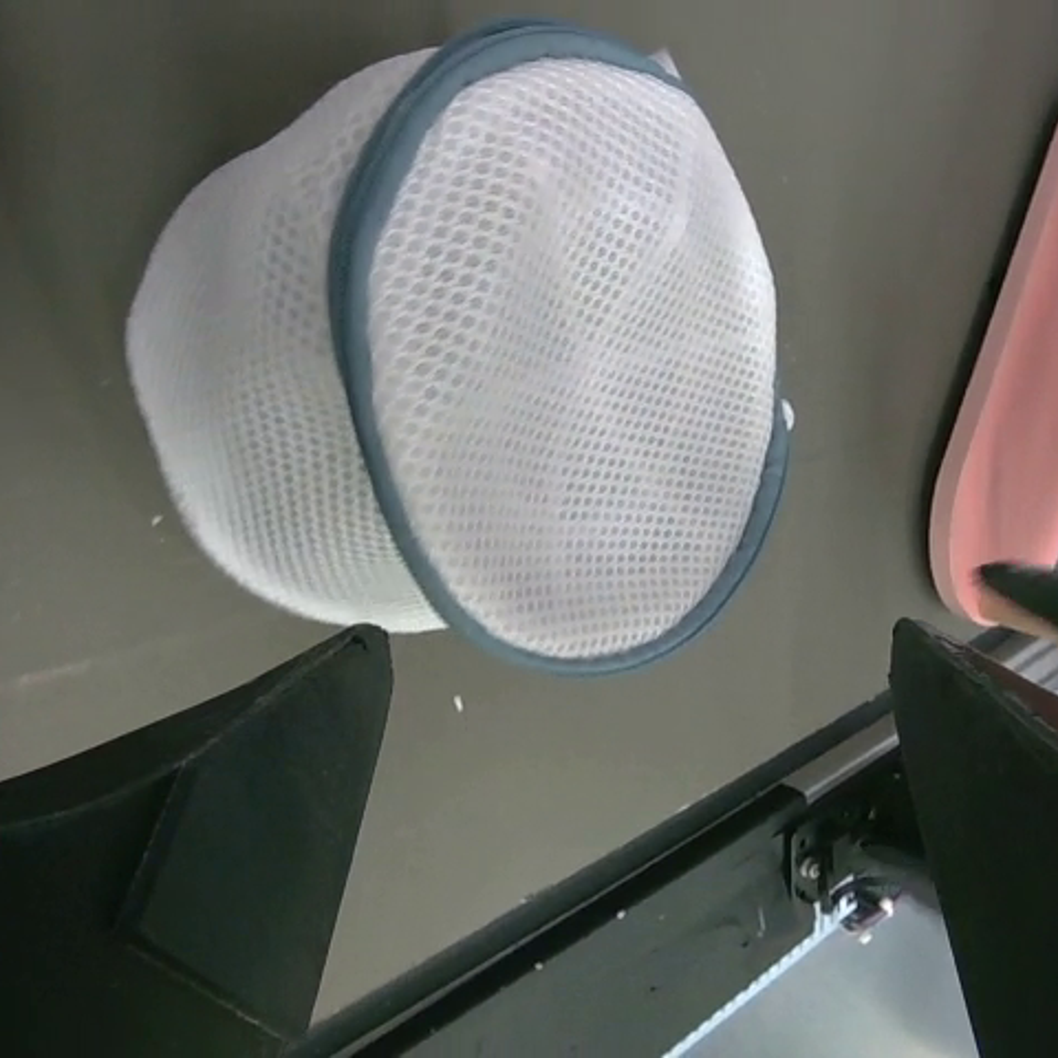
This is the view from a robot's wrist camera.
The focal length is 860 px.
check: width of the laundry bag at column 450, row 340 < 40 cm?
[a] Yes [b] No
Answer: [a] Yes
